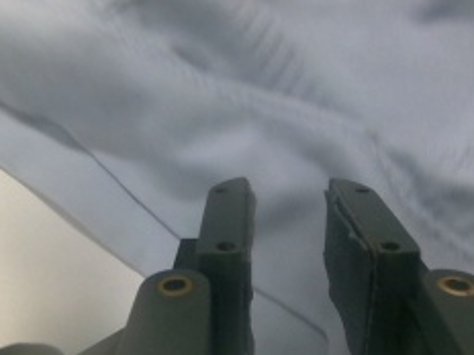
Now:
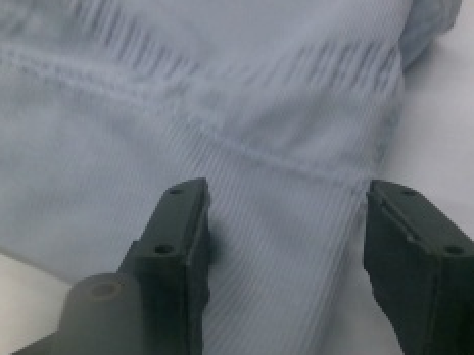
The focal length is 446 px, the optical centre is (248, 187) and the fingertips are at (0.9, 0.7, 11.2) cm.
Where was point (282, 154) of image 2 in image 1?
[463, 234]
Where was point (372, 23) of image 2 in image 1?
out of view
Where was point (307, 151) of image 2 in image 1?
out of view
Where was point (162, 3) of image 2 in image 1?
[341, 72]
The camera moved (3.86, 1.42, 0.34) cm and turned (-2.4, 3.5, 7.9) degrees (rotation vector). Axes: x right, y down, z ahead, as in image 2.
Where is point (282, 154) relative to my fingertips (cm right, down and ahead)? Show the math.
Same point in image 1: (463, 234)
Lens distortion: small
Corrected for the turn = (463, 234) rotated by (2.4, -3.5, -7.9) degrees = (433, 187)
Shift in x = 433 − 282 = 151 px
Pixels from centre = 433 − 248 = 185 px
Depth = (focal length × move right − pixels from centre × move ahead) / shift = (446 × 3.86 − 185 × 0.34) / 151 = (1721.56 − 62.9) / 151 = 1658.66 / 151 = 11.0 cm
Right of the camera = (x − centre x) × depth / focal length = (282 − 248) × 11.0 / 446 = 0.8 cm
Down from the camera = (y − centre y) × depth / focal length = (154 − 187) × 11.0 / 446 = -0.8 cm
Offset = (right, down, depth) − fingertips = (0.8, -0.8, 11.0) − (0.9, 0.7, 11.2) = (-0.1, -1.5, -0.2) cm
Between the fingers? maybe
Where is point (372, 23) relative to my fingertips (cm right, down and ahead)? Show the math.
Same point in image 1: out of view, so can't triangulate
Estimated depth ≈ 12.2 cm
Right of the camera = (x − centre x) × depth / focal length = (372 − 248) × 12.2 / 446 = 3.4 cm
Down from the camera = (y − centre y) × depth / focal length = (23 − 187) × 12.2 / 446 = -4.5 cm
Offset = (right, down, depth) − fingertips = (3.4, -4.5, 12.2) − (0.9, 0.7, 11.2) = (2.5, -5.2, 1.0) cm
Between the fingers? no
